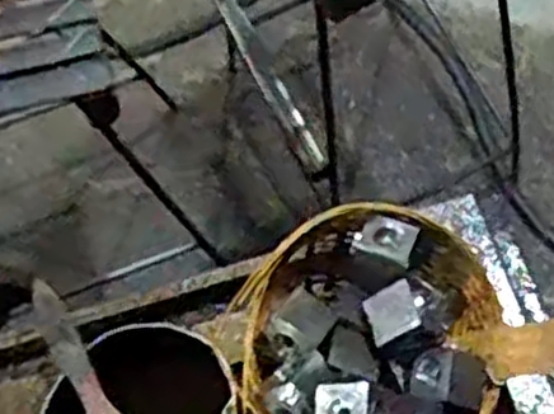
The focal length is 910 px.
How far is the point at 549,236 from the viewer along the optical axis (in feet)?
4.885

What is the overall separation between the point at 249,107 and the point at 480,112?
16.23 inches

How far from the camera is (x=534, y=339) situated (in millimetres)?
444

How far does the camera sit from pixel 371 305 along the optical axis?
18.05 inches

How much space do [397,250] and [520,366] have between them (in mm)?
87

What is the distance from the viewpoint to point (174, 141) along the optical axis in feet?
5.088

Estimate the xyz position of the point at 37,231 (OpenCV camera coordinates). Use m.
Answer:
(-0.399, 0.043, 1.600)

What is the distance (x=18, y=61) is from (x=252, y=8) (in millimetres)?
782

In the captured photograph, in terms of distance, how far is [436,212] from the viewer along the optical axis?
1.874 feet

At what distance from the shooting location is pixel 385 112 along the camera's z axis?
1.622 meters

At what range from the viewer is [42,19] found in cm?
103.1

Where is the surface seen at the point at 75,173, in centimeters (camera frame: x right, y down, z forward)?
(-35.2, -5.8, 167.4)

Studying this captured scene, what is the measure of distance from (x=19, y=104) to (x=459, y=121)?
82.7 centimetres

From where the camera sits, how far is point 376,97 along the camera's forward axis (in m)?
1.631

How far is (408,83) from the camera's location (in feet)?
5.346

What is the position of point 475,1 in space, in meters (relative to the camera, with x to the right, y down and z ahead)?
(0.366, -0.378, 1.662)

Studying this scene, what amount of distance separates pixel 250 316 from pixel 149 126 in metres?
1.095
